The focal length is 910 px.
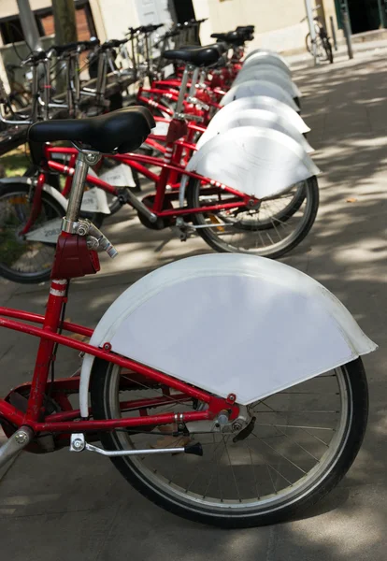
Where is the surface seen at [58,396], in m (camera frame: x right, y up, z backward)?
(-0.49, -0.42, -3.33)

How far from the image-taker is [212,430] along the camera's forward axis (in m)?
3.08

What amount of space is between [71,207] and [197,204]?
119 inches

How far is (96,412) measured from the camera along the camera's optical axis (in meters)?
3.12

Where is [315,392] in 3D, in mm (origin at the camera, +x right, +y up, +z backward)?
(527, -483, -3947)

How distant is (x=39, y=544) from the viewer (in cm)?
330

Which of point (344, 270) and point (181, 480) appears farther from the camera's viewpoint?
point (344, 270)

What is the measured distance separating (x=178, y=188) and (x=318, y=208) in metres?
1.00

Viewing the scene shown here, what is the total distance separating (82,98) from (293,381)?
581cm

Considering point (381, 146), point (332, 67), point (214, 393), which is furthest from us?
point (332, 67)

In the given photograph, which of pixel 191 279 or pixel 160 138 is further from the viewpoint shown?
pixel 160 138

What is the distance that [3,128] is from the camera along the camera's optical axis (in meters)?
7.20

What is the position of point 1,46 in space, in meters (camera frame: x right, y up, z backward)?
(-5.00, 6.09, -23.77)

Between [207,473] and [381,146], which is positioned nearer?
[207,473]

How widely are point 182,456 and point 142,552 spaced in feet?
1.91

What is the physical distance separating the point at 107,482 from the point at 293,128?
330 centimetres

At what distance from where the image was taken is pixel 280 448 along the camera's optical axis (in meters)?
3.61

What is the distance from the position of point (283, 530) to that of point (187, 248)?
143 inches

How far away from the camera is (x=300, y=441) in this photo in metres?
3.63

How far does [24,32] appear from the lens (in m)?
11.5

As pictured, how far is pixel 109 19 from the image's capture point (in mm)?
22938

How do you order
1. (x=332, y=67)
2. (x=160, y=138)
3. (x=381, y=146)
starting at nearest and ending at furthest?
(x=160, y=138), (x=381, y=146), (x=332, y=67)

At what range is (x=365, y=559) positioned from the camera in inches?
113
